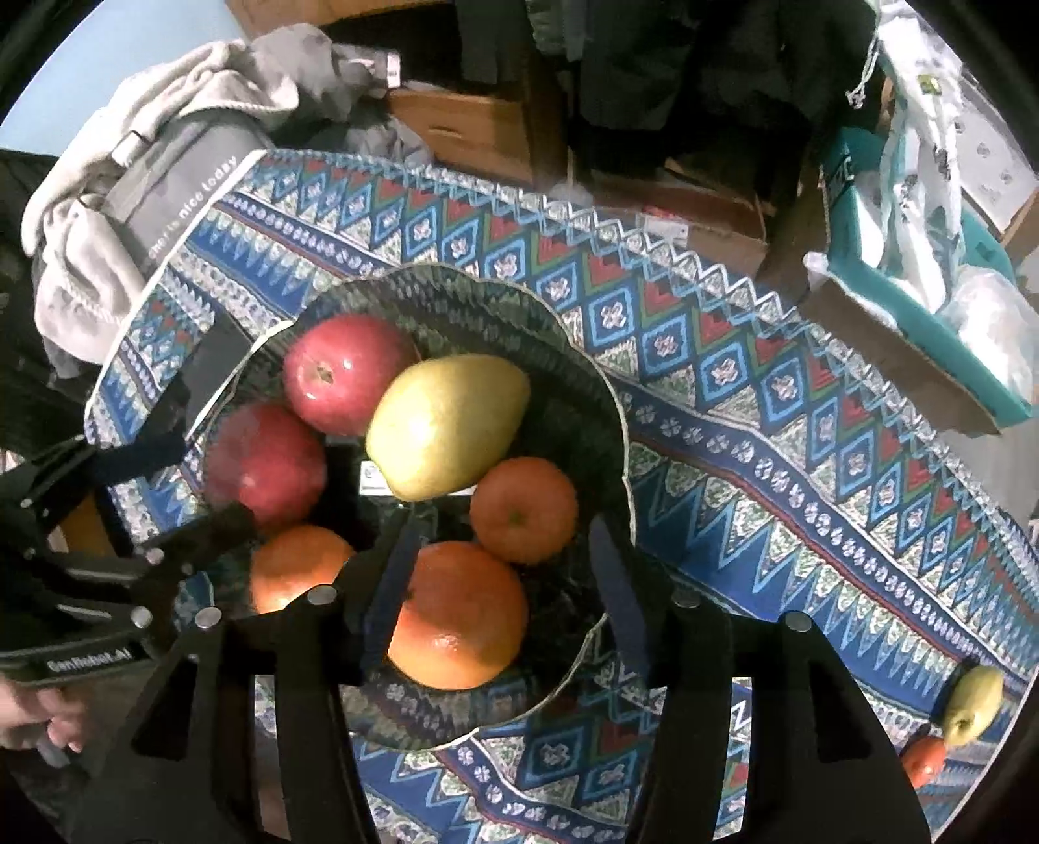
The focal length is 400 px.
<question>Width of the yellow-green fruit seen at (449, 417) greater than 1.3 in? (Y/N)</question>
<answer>Y</answer>
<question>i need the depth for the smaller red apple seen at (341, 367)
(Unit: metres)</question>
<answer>~0.180 m</answer>
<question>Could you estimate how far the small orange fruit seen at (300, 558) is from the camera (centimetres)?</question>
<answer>~16.3 cm</answer>
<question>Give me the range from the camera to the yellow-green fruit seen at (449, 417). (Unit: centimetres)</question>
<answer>~15.9 cm</answer>
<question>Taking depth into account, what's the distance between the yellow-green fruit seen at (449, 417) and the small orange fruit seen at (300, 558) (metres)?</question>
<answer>~0.098 m</answer>
